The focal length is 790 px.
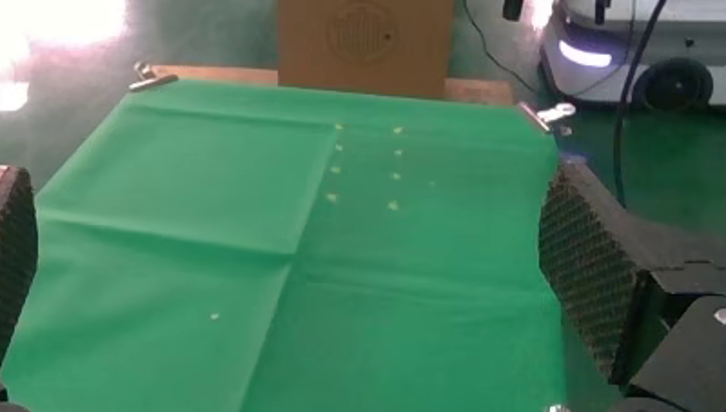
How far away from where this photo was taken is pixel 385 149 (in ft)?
3.379

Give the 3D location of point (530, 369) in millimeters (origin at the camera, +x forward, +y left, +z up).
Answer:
(758, -147, -146)

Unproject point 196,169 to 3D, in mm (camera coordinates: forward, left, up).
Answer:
(964, 208, 45)

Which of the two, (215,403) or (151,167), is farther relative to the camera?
(151,167)

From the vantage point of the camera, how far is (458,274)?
0.854 m

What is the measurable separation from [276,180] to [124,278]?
24.0cm

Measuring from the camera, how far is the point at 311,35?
1.962 meters

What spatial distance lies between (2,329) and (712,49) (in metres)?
2.449

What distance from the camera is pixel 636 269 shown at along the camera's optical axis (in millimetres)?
128

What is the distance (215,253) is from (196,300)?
0.241 feet

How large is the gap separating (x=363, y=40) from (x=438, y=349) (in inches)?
52.15

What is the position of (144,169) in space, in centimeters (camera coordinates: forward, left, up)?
(95.5, 27.3, 4.5)

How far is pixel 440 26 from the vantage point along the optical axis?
6.394ft

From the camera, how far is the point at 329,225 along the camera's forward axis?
896 mm

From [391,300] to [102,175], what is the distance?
391mm

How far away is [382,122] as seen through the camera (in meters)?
1.082

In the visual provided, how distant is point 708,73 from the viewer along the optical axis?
234.0cm

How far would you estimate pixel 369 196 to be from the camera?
0.948 meters

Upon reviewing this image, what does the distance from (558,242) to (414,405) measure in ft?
1.879
